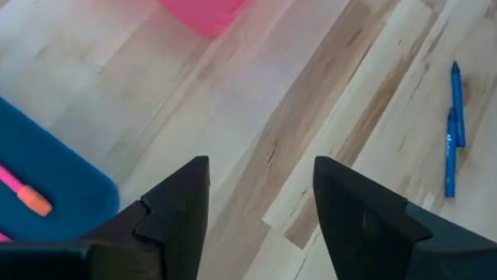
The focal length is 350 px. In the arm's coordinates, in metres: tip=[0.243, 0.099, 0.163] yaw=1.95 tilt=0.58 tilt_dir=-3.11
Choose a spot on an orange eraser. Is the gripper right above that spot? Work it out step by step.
Orange eraser: pixel (30, 196)
Spot straight below the gripper: (201, 179)
Offset right in the image ≈ -0.123 m
Offset up in the image ≈ -0.012 m
Image right, in the arm's axes = (cos(yaw), sin(yaw)) = (cos(1.95), sin(1.95)) = (-0.370, 0.929)
Image up, in the arm's axes = (-sin(yaw), cos(yaw)) = (-0.929, -0.370)
Move = offset right · image right + offset up · image up = -0.123 · (-0.370, 0.929) + (-0.012) · (-0.929, -0.370) = (0.057, -0.110) m
Target = tip + move = (0.243, 0.099) + (0.057, -0.110) = (0.300, -0.011) m
Length of the move = √(0.057² + (-0.110)²) = 0.124 m
Lined up (within 0.02 m)? 0.124 ≥ 0.02, so no
